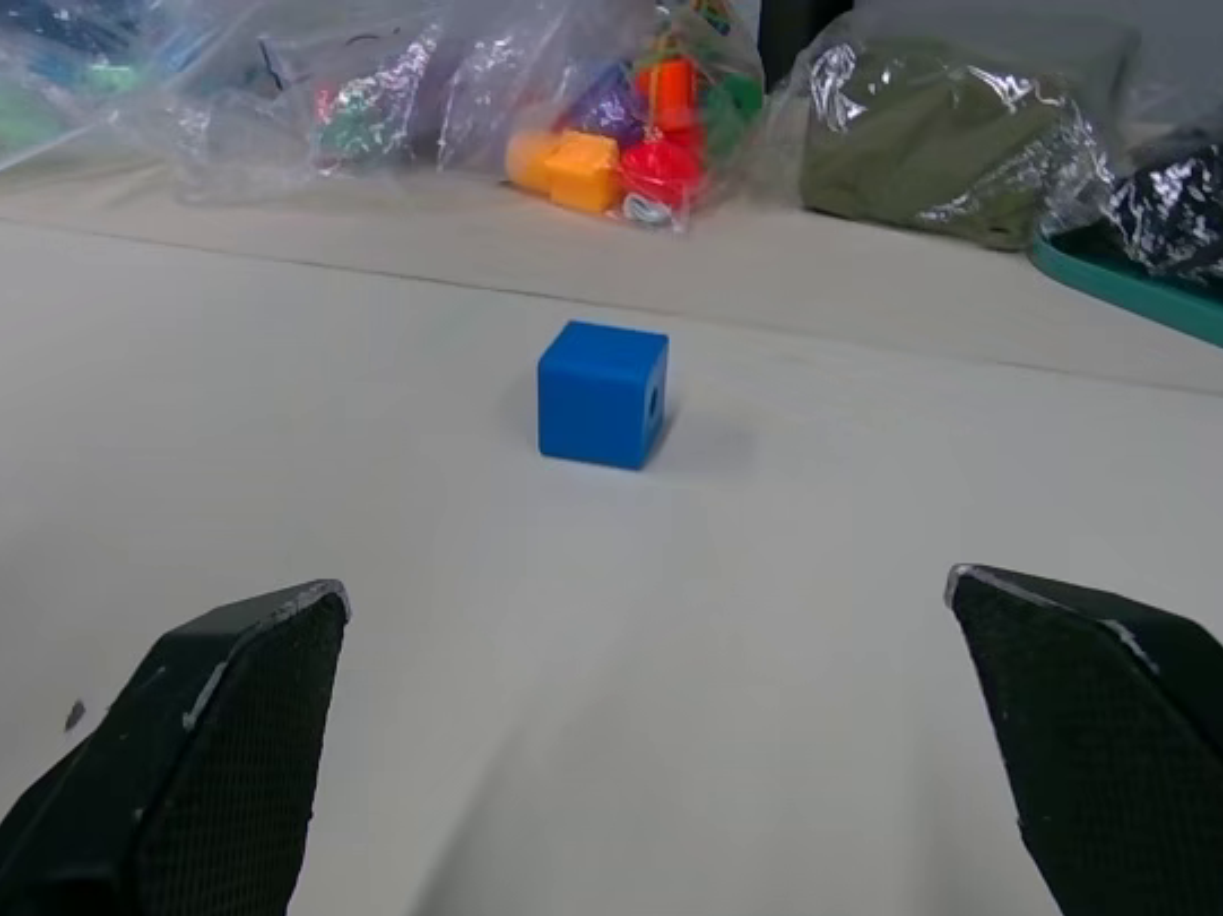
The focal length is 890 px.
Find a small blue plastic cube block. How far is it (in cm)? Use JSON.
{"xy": [600, 374], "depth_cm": 22.2}
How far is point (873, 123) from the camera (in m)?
0.381
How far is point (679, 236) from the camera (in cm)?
40.6
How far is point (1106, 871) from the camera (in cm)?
7.4
